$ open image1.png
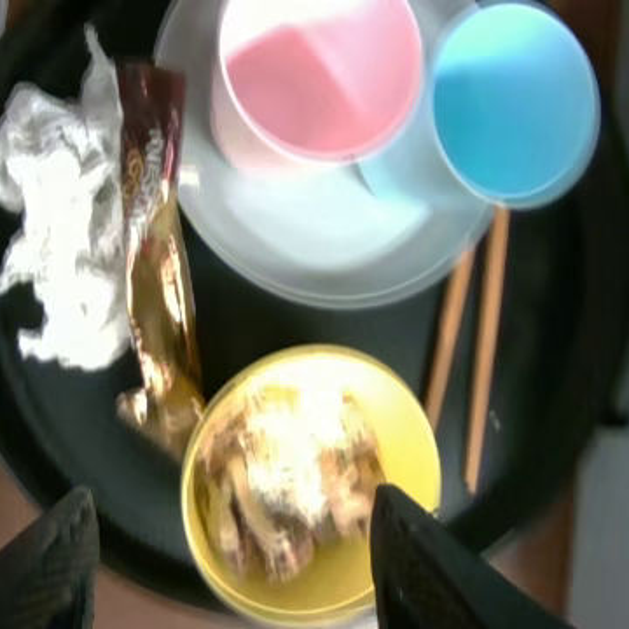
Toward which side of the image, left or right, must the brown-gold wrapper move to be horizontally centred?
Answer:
Right
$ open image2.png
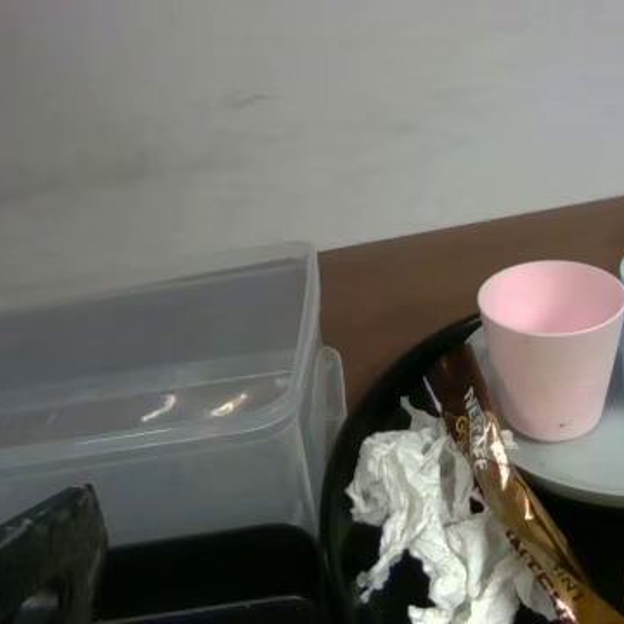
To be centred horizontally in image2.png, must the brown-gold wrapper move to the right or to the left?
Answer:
Left
